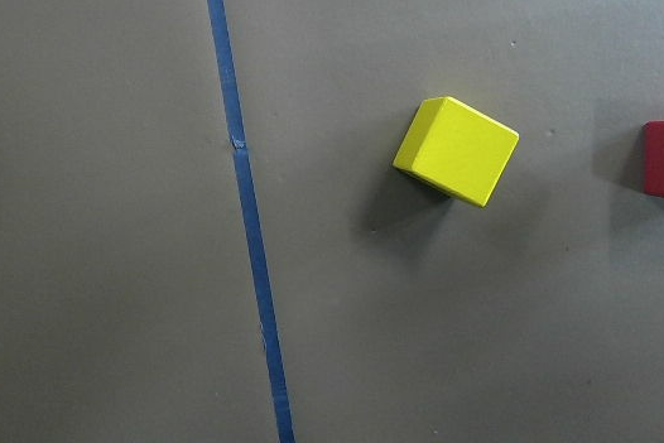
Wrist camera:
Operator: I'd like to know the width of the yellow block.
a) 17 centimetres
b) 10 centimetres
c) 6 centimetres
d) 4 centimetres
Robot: c)
